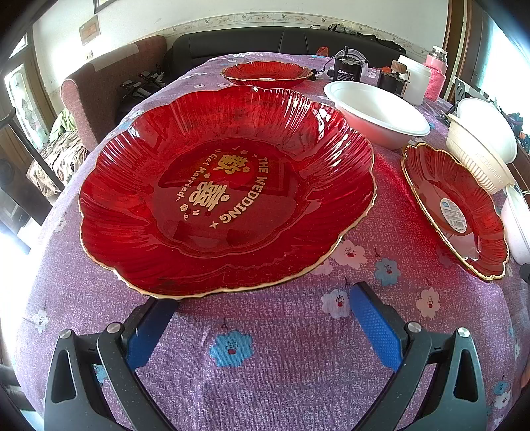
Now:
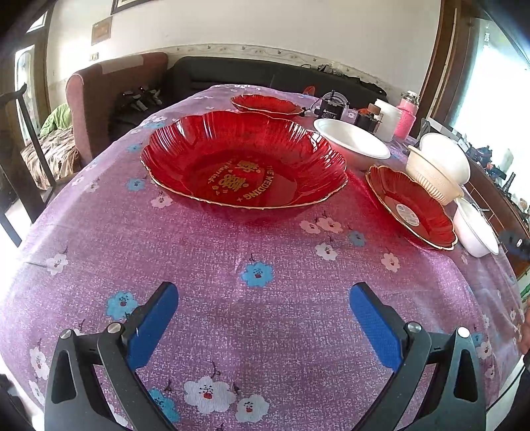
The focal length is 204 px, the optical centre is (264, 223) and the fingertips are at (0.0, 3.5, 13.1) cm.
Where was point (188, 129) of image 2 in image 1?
[146, 129]
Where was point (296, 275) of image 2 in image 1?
[286, 348]
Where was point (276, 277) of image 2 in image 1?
[257, 352]
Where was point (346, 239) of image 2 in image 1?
[371, 277]
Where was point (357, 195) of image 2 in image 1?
[390, 192]
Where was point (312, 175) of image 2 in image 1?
[323, 172]
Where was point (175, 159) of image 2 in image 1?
[129, 175]
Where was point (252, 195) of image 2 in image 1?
[233, 215]
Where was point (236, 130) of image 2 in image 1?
[217, 114]
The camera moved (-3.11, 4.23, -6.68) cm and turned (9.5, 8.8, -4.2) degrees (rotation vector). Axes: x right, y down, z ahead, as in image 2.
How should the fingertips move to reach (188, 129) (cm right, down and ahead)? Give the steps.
In image 1: (146, 129)
Lens distortion: too large to triangulate
Estimated depth ≈ 20.5 cm
Right of the camera ≈ -8.7 cm
Down from the camera ≈ -10.8 cm
Offset = (right, down, depth) − fingertips = (-8.7, -10.8, 20.5) − (0.0, 3.5, 13.1) = (-8.7, -14.3, 7.4) cm
Would the fingertips close on that exact spot? no
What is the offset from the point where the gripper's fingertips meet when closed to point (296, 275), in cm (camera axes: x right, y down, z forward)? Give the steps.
In image 1: (286, 348)
Lens distortion: too large to triangulate
Estimated depth ≈ 14.9 cm
Right of the camera = (x − centre x) × depth / focal length = (296 − 264) × 14.9 / 204 = 2.3 cm
Down from the camera = (y − centre y) × depth / focal length = (275 − 223) × 14.9 / 204 = 3.8 cm
Offset = (right, down, depth) − fingertips = (2.3, 3.8, 14.9) − (0.0, 3.5, 13.1) = (2.3, 0.3, 1.8) cm
Would the fingertips close on that exact spot? no
